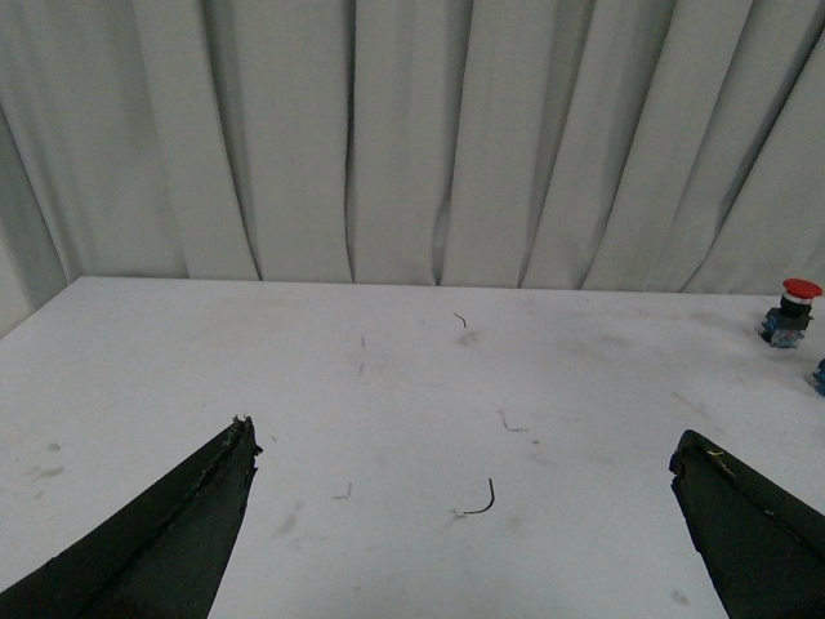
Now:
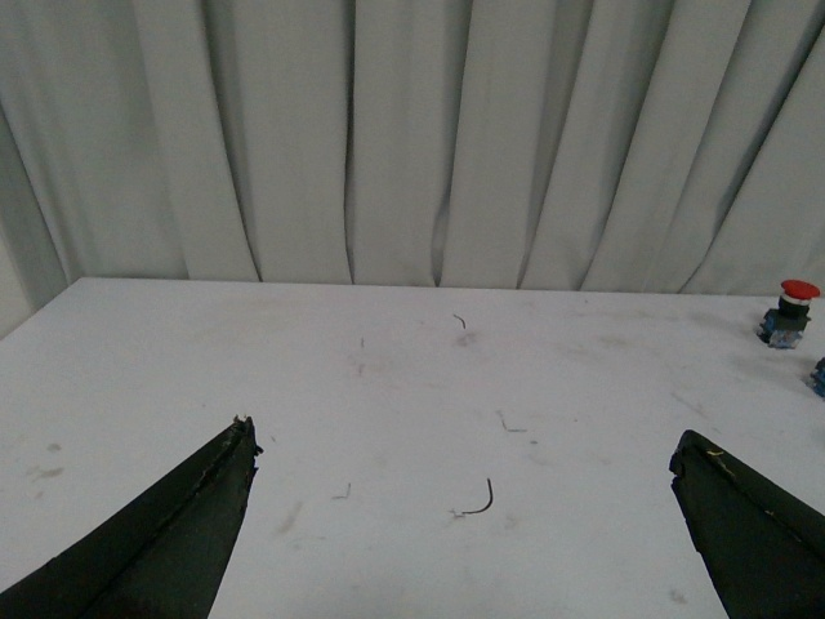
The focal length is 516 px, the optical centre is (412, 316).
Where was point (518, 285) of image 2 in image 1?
[519, 284]
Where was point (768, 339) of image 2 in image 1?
[770, 338]
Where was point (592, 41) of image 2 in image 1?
[593, 39]
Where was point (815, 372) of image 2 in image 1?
[817, 371]
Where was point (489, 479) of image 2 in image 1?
[490, 478]
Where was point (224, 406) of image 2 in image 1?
[224, 406]
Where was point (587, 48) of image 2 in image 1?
[588, 46]
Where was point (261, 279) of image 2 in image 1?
[261, 278]
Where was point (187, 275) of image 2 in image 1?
[187, 274]
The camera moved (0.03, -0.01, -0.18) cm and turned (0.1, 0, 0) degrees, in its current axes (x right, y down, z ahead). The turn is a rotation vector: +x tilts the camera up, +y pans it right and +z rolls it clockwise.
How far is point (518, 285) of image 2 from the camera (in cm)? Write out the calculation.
Match in image 1: (519, 284)
Lens distortion: small
Without the rotation = (519, 284) rotated by (-0.1, 0, 0) degrees = (519, 285)
Disparity in x = 519 − 518 = 1 px, too small to triangulate
Depth ≈ 70.1 cm
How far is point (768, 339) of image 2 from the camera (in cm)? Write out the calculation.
Match in image 1: (770, 338)
Lens distortion: small
Without the rotation = (770, 338) rotated by (-0.1, 0, 0) degrees = (770, 339)
Disparity in x = 770 − 768 = 2 px, too small to triangulate
Depth ≈ 60.2 cm
